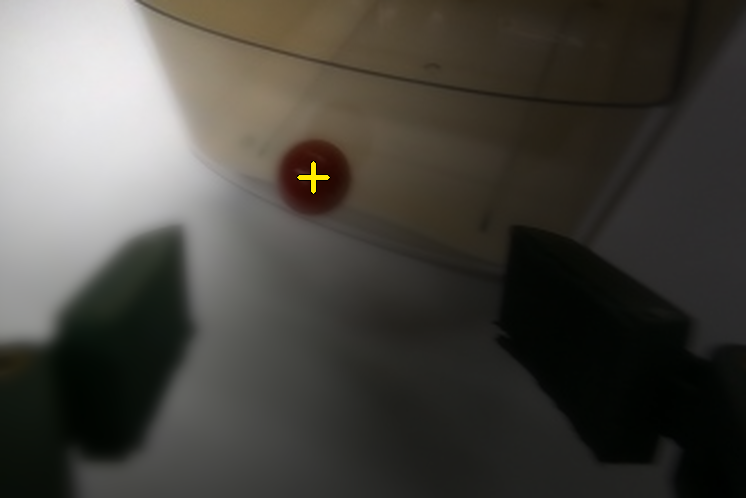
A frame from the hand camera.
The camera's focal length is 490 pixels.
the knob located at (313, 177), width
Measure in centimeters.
1.8
